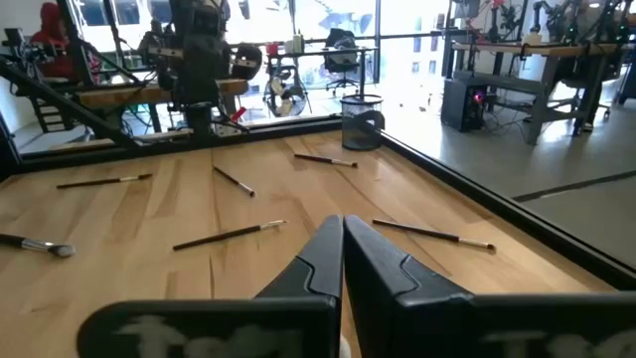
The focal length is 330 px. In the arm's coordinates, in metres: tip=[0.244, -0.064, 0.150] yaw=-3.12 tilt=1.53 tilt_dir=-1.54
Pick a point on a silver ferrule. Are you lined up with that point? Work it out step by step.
Silver ferrule: at (36, 245)
Where the gripper would land if lowered straight down: below the picture
Error right in the picture ≈ -0.359 m
Error up in the picture ≈ 0.226 m
Picture right, in the arm's axes = (cos(yaw), sin(yaw)) = (cos(-3.12), sin(-3.12)) = (-1.000, -0.022)
Picture up, in the arm's axes = (-sin(yaw), cos(yaw)) = (0.022, -1.000)
Move = error right × picture right + error up × picture up = -0.359 × (-1.000, -0.022) + 0.226 × (0.022, -1.000) = (0.364, -0.218) m
New position = tip + move = (0.244, -0.064) + (0.364, -0.218) = (0.608, -0.282) m
Distance to move = √(0.364² + (-0.218)²) = 0.424 m
Lined up (within 0.02 m)? 0.424 ≥ 0.02, so no
